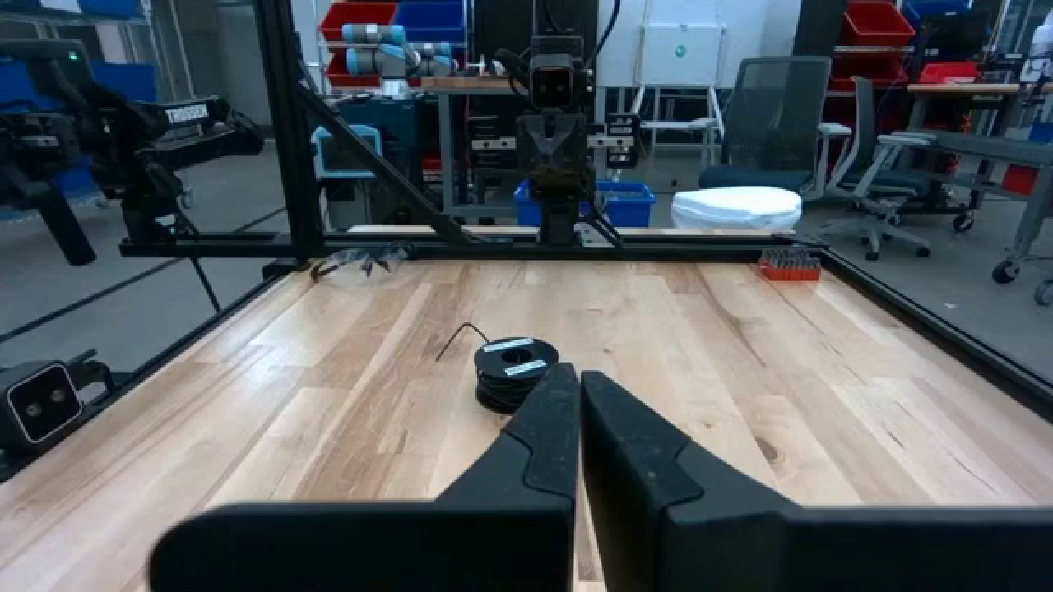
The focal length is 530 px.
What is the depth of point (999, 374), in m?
0.445
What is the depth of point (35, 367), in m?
0.362
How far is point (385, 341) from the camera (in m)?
0.522
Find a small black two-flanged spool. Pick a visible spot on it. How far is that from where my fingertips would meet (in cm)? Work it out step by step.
Where the fingertips would meet: at (580, 389), depth ~ 10.9 cm
Small black two-flanged spool: at (517, 359), depth ~ 42.9 cm
Ahead = object depth - fingertip depth = 42.9 - 10.9 = 32.0 cm
Right of the fingertips ~ -2.0 cm
Down from the fingertips ~ 3.0 cm
Total distance = sqrt(ahead**2 + right**2 + down**2) = sqrt(32.0**2 + (-2.0)**2 + 3.0**2) = 32.2 cm
